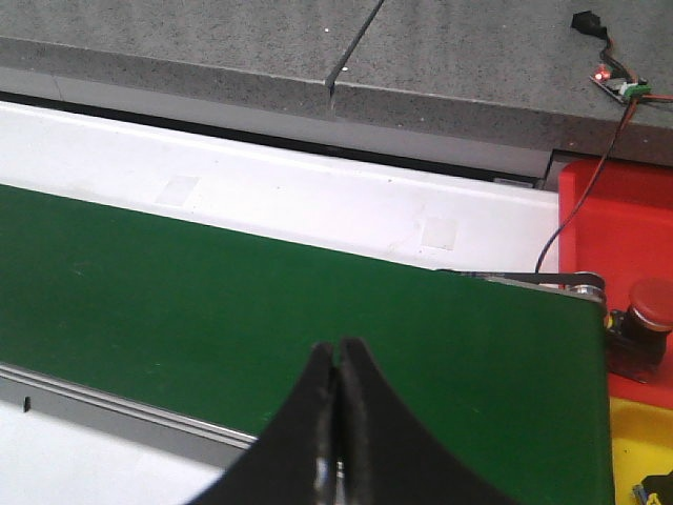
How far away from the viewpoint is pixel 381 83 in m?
0.50

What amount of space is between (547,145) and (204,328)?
349mm

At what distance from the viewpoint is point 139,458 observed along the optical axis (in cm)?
35.9

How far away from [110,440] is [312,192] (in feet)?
0.96

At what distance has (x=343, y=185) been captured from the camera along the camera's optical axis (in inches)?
21.57

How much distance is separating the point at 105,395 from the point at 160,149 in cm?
35.1

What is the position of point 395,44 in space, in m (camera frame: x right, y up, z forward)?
(0.067, 0.209, 0.557)

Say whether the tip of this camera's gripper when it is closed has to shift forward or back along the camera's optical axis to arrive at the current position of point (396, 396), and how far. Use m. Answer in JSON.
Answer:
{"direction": "back", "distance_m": 0.029}

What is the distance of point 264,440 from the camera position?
0.07 m

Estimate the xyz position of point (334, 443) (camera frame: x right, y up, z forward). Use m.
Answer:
(0.000, -0.033, 0.084)

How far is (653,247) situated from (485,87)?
0.21m

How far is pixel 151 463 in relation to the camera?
356mm

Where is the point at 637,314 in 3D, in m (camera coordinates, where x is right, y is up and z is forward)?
(0.198, -0.048, 0.339)

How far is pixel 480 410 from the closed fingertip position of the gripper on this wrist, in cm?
21.1

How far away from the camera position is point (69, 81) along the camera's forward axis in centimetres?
63.6

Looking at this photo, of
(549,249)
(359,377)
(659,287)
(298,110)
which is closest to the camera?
(359,377)

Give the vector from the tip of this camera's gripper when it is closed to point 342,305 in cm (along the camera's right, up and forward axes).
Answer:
(0.3, -1.3, 23.6)

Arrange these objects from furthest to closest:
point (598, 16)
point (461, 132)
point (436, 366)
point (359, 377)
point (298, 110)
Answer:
point (598, 16) → point (298, 110) → point (461, 132) → point (436, 366) → point (359, 377)

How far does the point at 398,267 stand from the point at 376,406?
0.959ft

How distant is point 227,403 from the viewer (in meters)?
0.31

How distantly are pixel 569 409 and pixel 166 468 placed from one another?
0.26 m

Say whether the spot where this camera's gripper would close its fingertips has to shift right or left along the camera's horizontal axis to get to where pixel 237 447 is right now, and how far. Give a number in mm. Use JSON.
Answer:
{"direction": "left", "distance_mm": 60}

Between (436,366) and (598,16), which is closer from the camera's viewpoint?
(436,366)

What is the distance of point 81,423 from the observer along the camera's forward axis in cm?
37.7

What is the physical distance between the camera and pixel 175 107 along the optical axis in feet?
2.02

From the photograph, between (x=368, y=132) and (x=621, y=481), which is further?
(x=368, y=132)
